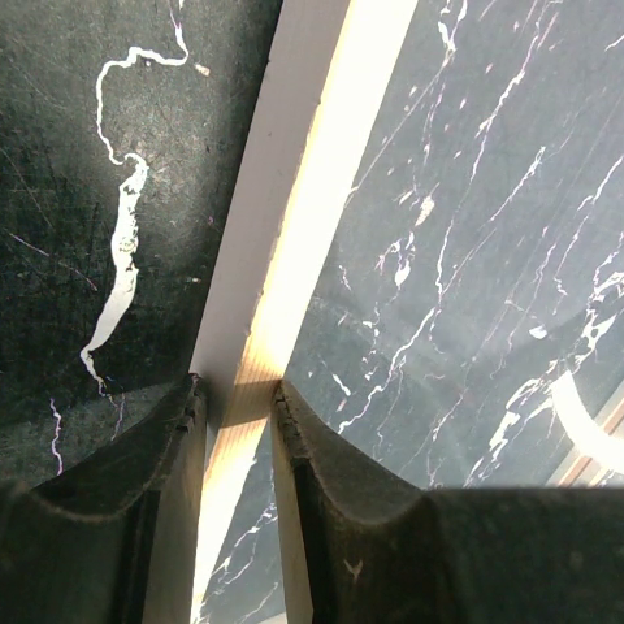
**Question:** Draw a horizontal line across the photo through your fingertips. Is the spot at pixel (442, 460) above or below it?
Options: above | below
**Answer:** below

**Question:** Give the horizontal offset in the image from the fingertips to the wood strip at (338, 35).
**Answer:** 2.0 centimetres right

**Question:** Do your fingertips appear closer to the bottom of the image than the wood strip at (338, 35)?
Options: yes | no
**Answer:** yes

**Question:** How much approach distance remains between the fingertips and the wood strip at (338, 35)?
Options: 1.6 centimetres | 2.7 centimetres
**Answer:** 2.7 centimetres

